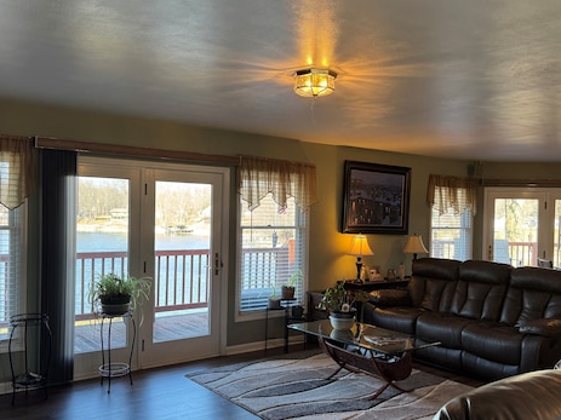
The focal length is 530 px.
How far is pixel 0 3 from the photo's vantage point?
2.32 metres

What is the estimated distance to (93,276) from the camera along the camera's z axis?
487cm

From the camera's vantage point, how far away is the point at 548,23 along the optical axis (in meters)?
2.41

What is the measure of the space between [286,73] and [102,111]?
85.0 inches

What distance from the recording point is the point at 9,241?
4.43 metres

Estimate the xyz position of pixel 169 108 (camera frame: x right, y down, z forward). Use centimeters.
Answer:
(-95, -86, 452)

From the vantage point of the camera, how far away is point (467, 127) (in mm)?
5157

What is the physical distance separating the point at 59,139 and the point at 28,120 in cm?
28

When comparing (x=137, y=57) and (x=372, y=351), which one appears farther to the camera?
(x=372, y=351)

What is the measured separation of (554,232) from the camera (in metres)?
7.94

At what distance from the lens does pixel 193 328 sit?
5512mm

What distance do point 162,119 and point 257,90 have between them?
156 centimetres

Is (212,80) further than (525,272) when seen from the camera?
No

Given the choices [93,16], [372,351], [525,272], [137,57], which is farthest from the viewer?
[525,272]

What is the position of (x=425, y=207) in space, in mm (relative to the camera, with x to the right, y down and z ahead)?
(2119, -34, 7661)

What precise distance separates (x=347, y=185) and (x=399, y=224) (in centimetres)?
113

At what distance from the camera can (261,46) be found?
2826 millimetres

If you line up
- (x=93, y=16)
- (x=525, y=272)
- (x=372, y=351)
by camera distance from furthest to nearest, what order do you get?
(x=525, y=272)
(x=372, y=351)
(x=93, y=16)

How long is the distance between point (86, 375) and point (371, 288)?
3376 mm

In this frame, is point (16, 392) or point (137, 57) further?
point (16, 392)

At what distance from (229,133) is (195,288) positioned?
1677 millimetres

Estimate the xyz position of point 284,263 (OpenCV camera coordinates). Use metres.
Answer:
(0.04, 0.62, 6.15)

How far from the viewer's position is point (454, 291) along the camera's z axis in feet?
18.8
